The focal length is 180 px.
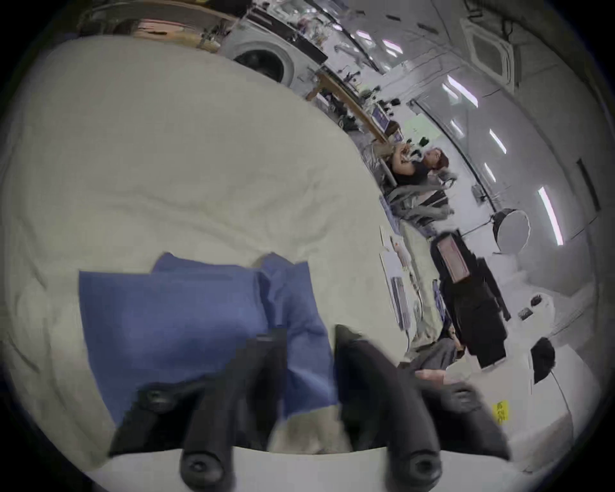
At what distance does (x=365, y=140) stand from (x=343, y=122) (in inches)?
110.23

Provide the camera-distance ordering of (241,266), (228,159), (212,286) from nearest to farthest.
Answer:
(212,286)
(241,266)
(228,159)

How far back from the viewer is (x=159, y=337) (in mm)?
102

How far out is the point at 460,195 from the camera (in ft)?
17.75

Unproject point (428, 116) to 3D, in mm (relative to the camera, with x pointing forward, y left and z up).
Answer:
(6077, -5890, 6347)

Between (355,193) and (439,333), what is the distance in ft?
5.49

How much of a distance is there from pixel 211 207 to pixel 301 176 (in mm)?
224

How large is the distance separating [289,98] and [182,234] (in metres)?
0.74

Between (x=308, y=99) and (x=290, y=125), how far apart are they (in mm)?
895

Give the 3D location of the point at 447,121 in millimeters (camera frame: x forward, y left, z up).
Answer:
(5414, -6430, 5785)

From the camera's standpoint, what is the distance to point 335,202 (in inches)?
16.68

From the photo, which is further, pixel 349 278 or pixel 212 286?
pixel 349 278

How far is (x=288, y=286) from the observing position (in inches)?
8.56

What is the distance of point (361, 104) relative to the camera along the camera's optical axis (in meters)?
1.09

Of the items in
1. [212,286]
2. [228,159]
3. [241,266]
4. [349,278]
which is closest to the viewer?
[212,286]

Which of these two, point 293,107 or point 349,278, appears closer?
point 349,278

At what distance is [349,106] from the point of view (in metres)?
1.08

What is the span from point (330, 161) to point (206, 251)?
1.594 ft

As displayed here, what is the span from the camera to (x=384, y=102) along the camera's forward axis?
2.89 m

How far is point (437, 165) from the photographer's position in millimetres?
1190

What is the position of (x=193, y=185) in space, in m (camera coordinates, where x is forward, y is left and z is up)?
(0.180, 0.135, 0.072)

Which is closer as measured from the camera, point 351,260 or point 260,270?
point 260,270

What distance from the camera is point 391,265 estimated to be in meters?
0.54
